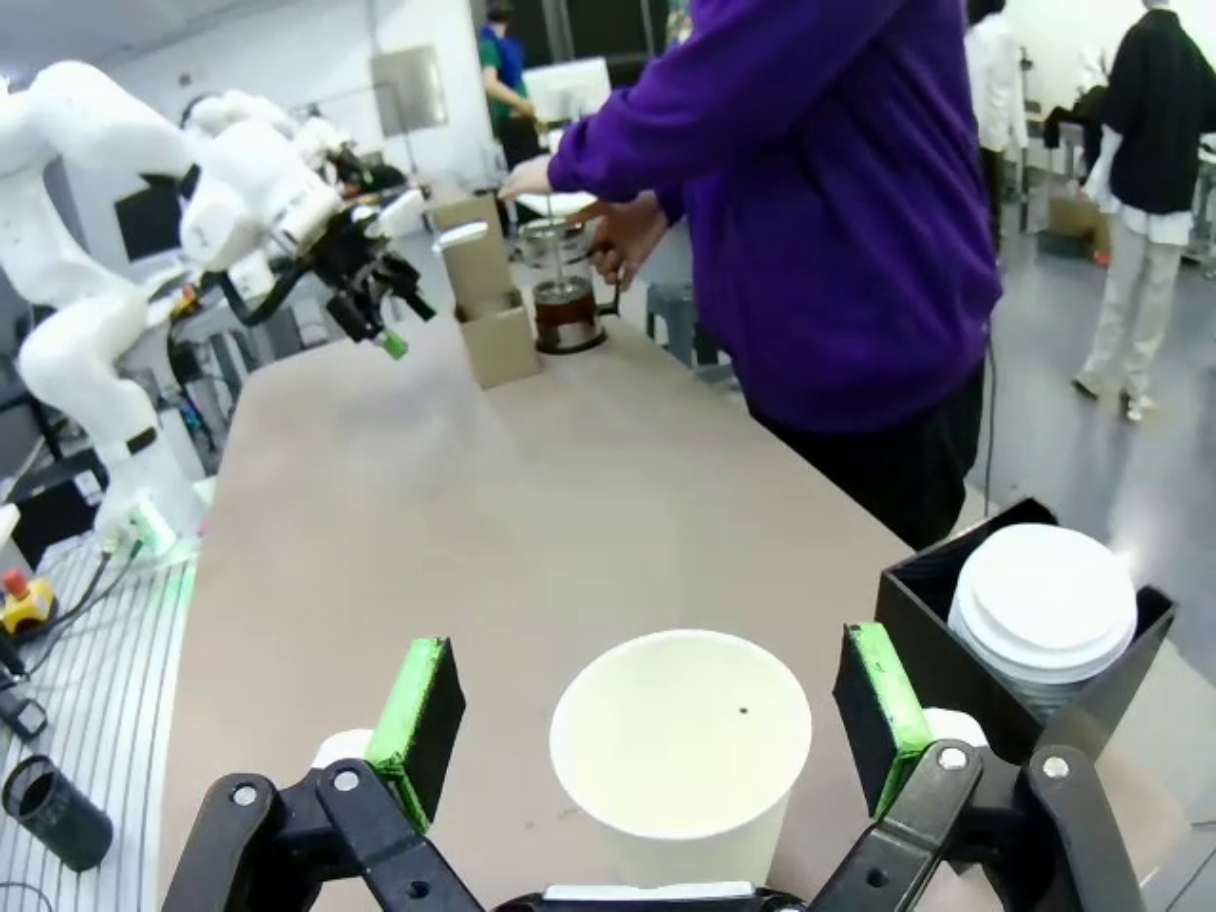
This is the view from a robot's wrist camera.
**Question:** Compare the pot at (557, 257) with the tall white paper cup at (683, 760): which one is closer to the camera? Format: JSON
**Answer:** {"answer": "tall white paper cup"}

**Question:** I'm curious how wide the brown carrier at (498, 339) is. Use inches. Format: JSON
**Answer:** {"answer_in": 3.3}

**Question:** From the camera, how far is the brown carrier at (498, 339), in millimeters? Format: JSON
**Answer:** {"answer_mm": 846}

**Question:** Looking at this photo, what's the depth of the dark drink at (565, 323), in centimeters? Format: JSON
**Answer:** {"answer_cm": 90.7}

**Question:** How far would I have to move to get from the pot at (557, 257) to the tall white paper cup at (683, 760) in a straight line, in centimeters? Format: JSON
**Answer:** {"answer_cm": 72.7}

